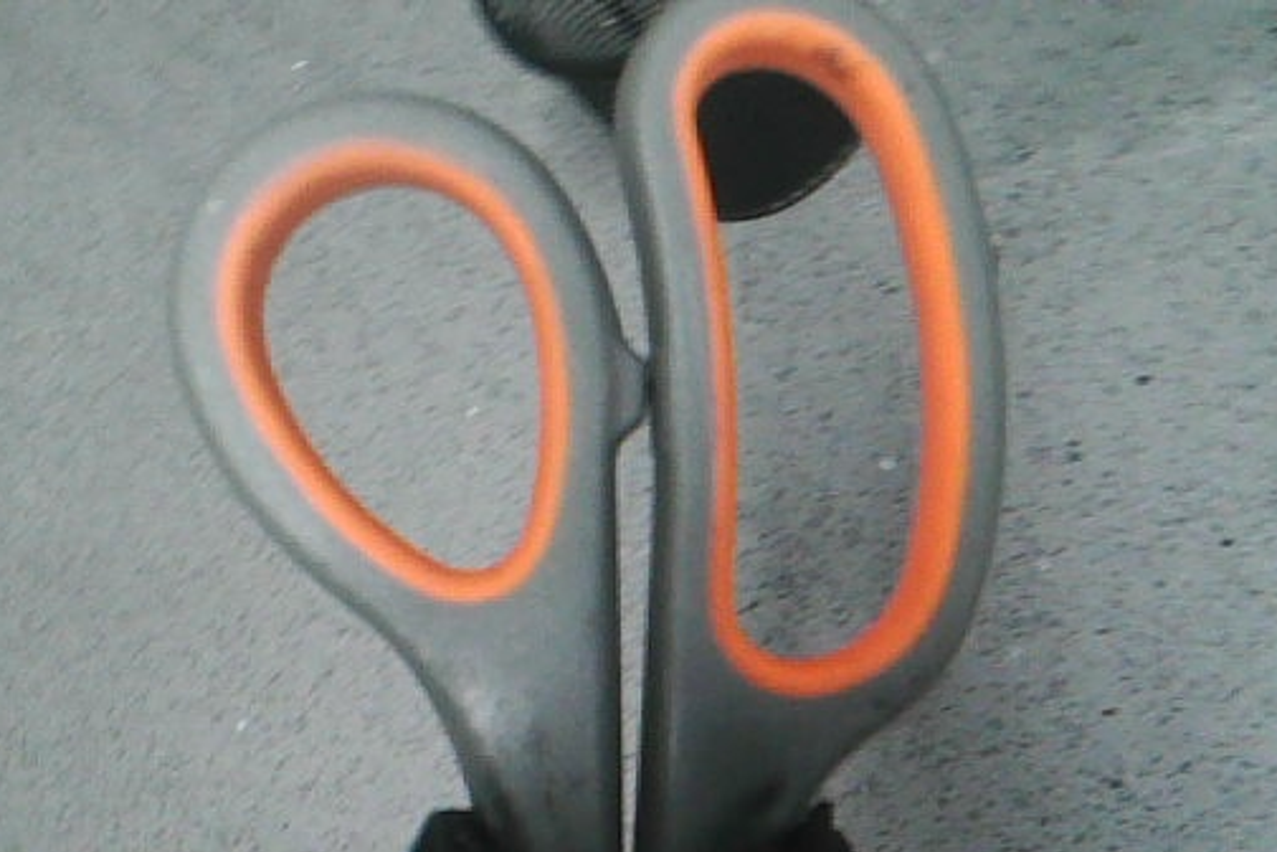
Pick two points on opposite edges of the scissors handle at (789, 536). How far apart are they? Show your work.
Real span ≈ 3.3 cm
Edges: (656, 540), (993, 532)
Apparent span = √((993 − 656)² + (540 − 532)²) = 337 px
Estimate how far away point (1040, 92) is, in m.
0.350
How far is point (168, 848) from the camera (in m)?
0.436
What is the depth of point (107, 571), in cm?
47.0
